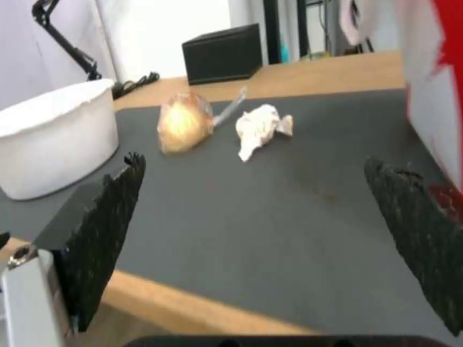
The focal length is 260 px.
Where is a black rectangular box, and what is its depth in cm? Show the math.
Location: (226, 55)
Endpoints: (185, 64), (260, 49)
Size in the image = √((260 − 185)² + (64 − 49)²) = 76 px
Physical size ≈ 22.2 cm
Depth = focal length × physical size / size in the image = 260 × 22.2 / 76 = 75.9 cm
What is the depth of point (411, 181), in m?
0.093
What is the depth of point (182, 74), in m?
0.947
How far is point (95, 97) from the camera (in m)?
0.415
